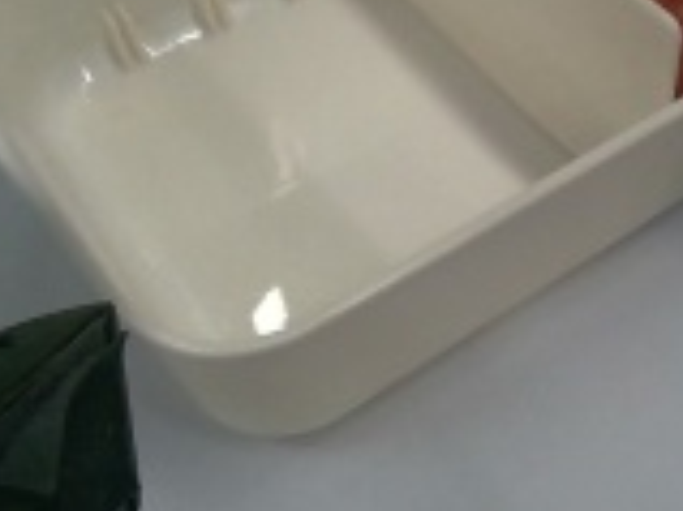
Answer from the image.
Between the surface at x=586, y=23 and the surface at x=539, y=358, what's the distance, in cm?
Best guess: 7.3 centimetres.
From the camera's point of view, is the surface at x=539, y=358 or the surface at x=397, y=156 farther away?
The surface at x=397, y=156, by depth.
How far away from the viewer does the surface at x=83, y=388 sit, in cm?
Its depth is about 8.5 centimetres.
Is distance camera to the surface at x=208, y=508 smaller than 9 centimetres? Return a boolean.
False
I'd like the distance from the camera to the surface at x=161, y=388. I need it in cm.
20.8 centimetres or so.
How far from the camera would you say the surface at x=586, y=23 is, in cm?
19.4 centimetres.
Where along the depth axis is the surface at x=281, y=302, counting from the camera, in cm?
The depth is 21.6 centimetres.
